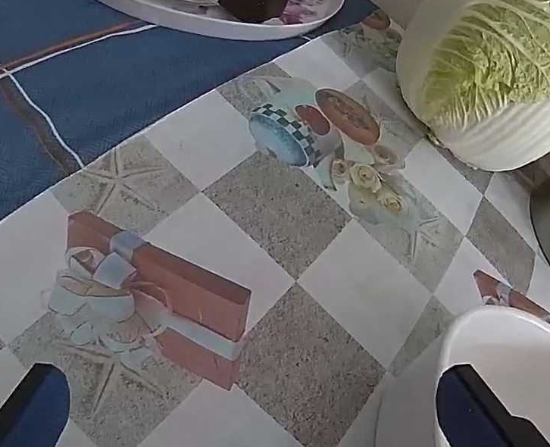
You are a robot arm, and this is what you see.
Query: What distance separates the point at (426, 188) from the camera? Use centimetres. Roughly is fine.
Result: About 31 cm.
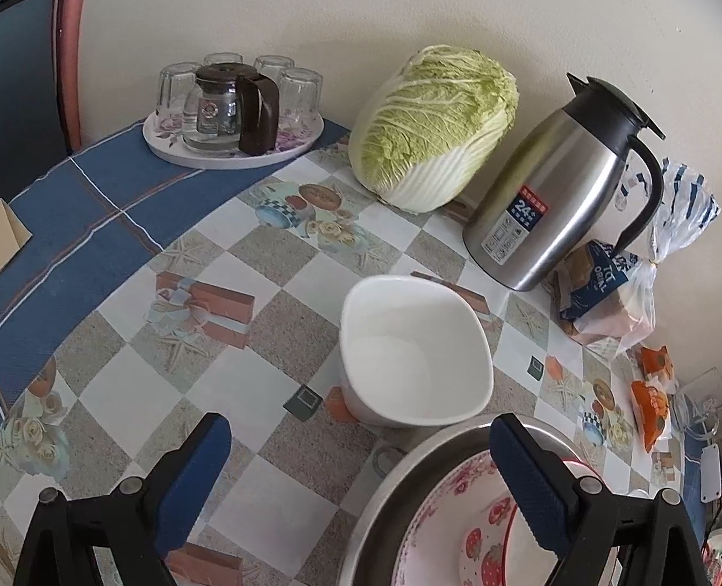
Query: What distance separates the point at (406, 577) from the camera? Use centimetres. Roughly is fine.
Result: About 13 cm.
